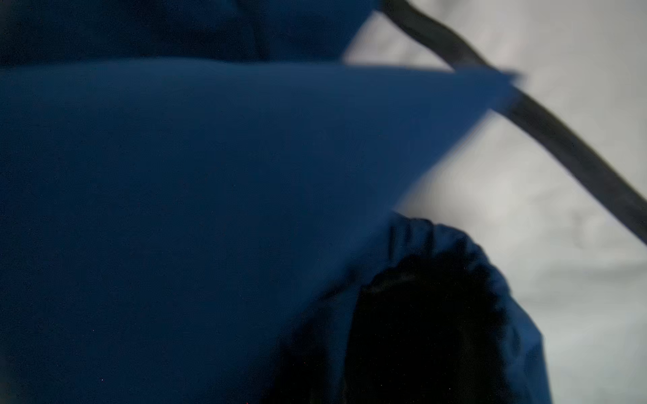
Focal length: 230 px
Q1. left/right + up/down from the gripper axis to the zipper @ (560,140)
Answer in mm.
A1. Right 99 mm, up 65 mm

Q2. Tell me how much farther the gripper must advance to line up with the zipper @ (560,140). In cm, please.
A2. 3.3 cm

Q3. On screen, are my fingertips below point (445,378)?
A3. No

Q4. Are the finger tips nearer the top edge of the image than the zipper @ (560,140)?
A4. No

